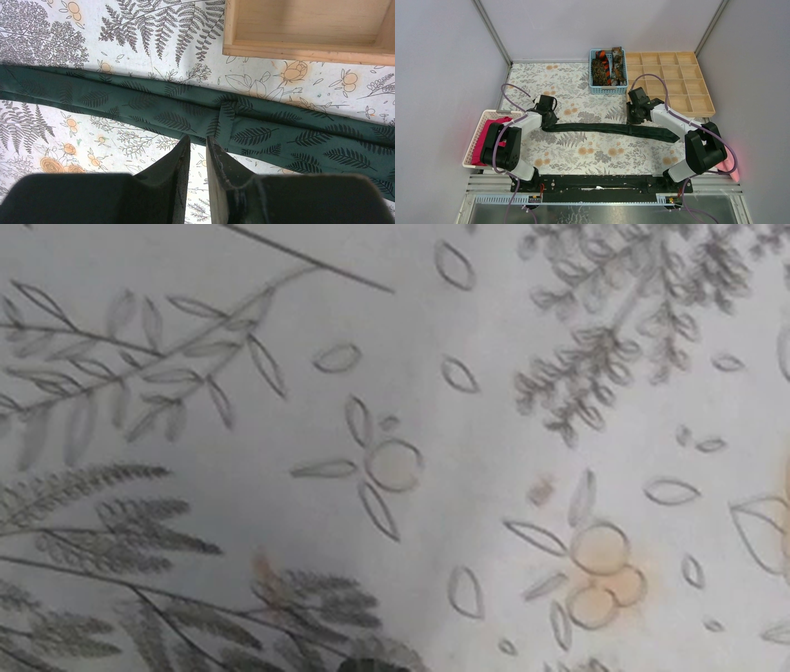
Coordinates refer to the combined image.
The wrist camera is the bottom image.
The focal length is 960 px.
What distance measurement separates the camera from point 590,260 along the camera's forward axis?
5.56 inches

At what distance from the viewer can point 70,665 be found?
14.0 cm

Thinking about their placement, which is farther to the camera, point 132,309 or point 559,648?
point 559,648

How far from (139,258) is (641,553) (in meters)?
0.088

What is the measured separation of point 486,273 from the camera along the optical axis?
0.455 ft

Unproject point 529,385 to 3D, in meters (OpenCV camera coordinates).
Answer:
(0.020, -0.009, 0.144)

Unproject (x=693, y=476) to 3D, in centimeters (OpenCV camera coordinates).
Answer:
(4.7, 0.5, 15.2)

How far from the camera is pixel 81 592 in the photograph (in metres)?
0.138

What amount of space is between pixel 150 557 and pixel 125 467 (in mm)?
14

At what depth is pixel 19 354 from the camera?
5.10 inches

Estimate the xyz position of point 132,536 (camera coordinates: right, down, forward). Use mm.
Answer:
(-38, 13, 137)

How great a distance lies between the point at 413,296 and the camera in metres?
0.138

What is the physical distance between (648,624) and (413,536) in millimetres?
44

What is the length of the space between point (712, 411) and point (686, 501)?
0.048 ft

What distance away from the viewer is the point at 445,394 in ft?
0.465

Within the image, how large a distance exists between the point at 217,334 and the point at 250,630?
4.4 cm

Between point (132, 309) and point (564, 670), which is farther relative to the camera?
point (564, 670)

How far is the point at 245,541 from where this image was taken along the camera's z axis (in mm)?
141

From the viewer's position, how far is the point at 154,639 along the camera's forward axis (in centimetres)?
14.2
